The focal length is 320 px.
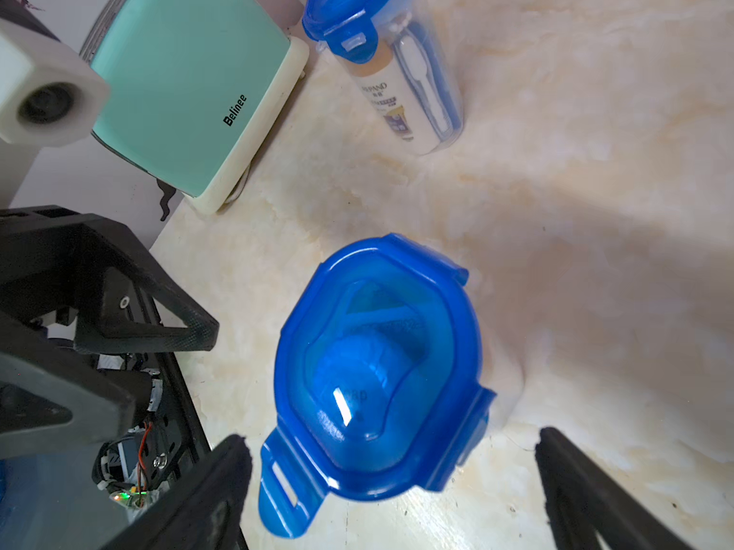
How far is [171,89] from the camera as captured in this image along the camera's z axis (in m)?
0.40

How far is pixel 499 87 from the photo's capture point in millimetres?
298

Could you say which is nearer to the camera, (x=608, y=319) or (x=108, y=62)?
(x=608, y=319)

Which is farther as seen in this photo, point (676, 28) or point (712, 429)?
point (676, 28)

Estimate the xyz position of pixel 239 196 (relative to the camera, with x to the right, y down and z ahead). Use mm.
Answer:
(-188, -109, 495)

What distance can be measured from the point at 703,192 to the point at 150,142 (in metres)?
0.54

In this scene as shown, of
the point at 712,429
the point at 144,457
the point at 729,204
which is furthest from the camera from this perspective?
the point at 144,457

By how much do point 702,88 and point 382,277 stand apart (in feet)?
0.88

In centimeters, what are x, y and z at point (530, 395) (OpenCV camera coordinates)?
(11.1, 7.6, 21.1)

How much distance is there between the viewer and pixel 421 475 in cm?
10.9

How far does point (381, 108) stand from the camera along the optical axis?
0.27 meters

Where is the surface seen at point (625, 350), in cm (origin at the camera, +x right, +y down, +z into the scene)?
(16.2, 4.4, 19.0)

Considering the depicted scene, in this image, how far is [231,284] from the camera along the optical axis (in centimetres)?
43.7

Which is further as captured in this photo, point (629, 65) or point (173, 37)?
point (173, 37)

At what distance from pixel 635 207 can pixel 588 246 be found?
3.8 cm

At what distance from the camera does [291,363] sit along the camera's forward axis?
14.0cm

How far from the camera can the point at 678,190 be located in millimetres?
196

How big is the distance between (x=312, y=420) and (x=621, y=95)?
305mm

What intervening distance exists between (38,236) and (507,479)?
0.28 meters

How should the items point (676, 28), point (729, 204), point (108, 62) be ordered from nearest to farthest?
point (729, 204), point (676, 28), point (108, 62)

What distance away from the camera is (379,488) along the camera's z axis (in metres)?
0.11

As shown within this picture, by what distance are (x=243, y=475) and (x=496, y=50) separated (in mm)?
383

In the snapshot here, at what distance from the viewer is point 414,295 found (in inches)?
4.96
